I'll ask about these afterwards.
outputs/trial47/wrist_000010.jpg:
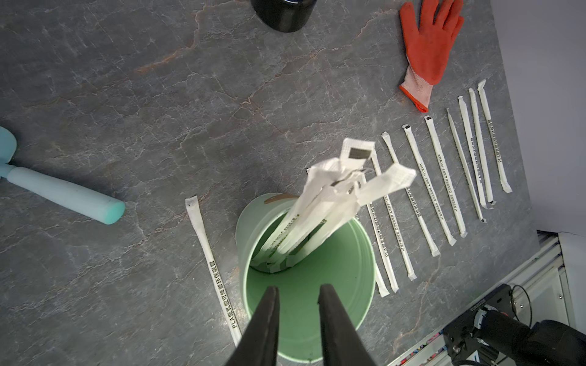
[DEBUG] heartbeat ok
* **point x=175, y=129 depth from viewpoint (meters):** 0.263
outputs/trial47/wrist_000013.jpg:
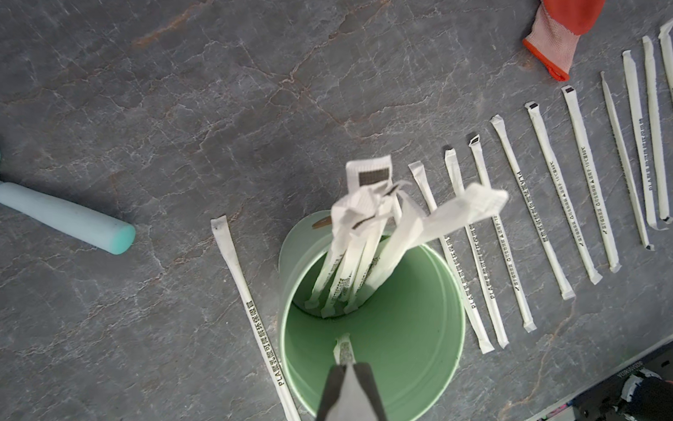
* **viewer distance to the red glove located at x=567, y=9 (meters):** 0.331
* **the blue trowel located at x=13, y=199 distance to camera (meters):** 0.235
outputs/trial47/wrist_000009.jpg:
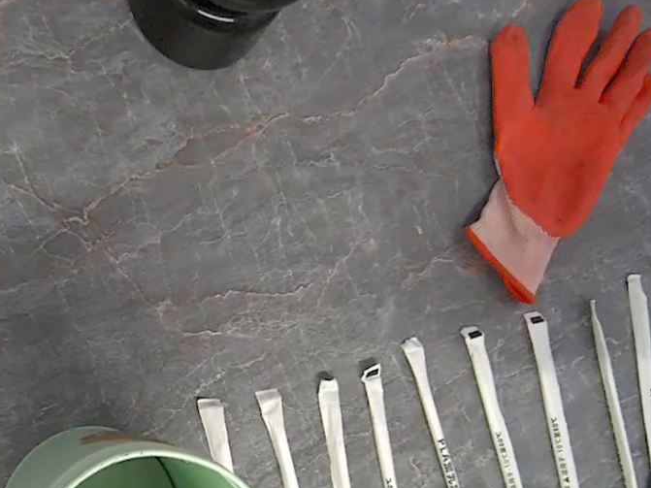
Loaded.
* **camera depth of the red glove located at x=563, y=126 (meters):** 0.545
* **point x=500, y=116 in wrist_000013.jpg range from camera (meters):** 0.334
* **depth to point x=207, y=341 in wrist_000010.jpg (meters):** 0.268
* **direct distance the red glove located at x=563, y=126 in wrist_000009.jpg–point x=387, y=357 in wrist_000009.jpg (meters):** 0.210
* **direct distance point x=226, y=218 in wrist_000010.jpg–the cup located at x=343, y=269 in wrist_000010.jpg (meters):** 0.164
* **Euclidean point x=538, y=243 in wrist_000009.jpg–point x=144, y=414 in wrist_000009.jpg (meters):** 0.308
